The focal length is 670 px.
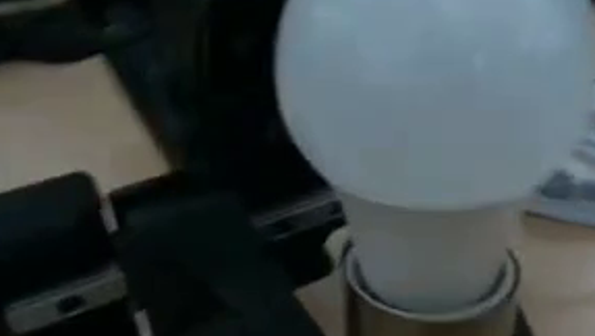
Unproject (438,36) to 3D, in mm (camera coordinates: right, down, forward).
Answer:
(22, -20, 103)

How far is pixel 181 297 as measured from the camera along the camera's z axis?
0.558ft

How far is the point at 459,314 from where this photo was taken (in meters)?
0.135

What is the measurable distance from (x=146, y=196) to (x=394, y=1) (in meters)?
0.099

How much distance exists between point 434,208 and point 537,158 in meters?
0.019

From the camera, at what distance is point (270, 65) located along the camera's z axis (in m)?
0.187

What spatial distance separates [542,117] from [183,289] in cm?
10.0

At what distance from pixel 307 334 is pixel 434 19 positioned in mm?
86

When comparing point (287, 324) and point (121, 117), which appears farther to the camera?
point (121, 117)

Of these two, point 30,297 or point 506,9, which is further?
point 30,297

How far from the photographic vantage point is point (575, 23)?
10.6 cm

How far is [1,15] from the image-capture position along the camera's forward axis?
0.537 m

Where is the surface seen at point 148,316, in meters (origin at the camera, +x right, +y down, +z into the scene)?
(-0.038, 0.039, 0.180)

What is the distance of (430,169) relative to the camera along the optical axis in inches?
4.36

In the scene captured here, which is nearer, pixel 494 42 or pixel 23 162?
pixel 494 42

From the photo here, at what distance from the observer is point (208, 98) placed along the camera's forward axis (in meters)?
0.190

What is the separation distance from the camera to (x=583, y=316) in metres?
0.237

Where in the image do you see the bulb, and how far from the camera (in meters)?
(432, 52), 0.104 meters
